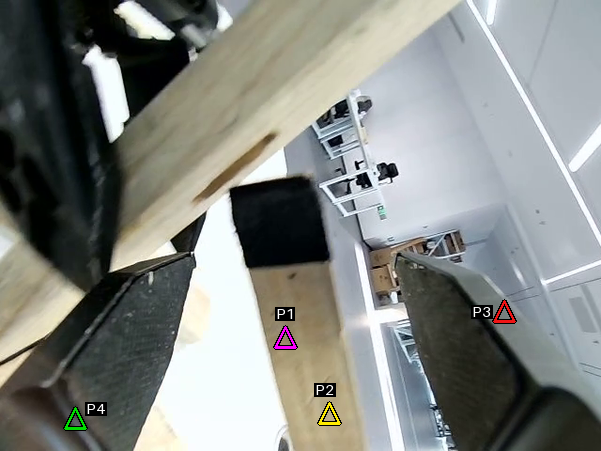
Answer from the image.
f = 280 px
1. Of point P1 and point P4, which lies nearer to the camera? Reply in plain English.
Point P4, I think.
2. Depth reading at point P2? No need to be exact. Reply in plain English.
The camera is 11 centimetres from point P2.
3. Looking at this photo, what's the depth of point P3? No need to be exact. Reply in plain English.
The camera is 6 centimetres from point P3.
